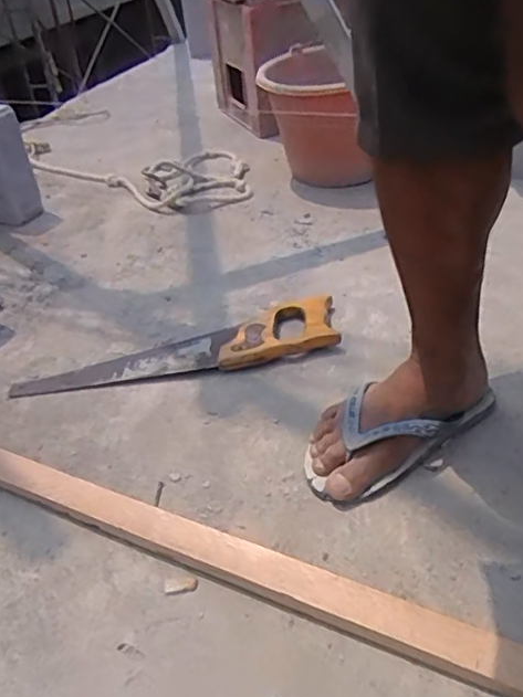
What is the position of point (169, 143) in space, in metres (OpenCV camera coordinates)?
(-0.217, -0.487, 1.471)

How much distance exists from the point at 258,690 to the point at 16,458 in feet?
1.165

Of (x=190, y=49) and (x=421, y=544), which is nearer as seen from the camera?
(x=421, y=544)

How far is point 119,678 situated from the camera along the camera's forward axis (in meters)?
0.478

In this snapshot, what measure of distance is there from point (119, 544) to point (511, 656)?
340mm

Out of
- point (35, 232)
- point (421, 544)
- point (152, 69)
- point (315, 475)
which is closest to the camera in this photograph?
point (421, 544)

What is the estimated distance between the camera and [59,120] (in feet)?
5.511

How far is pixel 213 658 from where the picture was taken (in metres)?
0.483

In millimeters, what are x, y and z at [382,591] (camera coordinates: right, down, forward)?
(99, 200, 514)

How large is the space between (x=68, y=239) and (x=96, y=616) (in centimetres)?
74.7

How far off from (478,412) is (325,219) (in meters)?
0.512

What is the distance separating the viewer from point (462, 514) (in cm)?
57.2

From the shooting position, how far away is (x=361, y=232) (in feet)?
3.342

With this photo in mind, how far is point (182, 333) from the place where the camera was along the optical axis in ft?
2.729

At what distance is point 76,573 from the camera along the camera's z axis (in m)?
0.559

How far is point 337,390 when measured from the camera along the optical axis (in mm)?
717

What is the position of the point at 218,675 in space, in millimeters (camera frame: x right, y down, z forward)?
(-33, 248, 473)

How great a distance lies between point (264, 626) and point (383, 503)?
161mm

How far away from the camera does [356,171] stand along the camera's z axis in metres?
1.170

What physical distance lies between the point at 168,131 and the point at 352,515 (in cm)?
120.3

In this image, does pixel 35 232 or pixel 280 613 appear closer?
pixel 280 613

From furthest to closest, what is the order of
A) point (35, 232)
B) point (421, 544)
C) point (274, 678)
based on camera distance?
point (35, 232), point (421, 544), point (274, 678)

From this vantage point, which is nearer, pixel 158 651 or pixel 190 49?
pixel 158 651
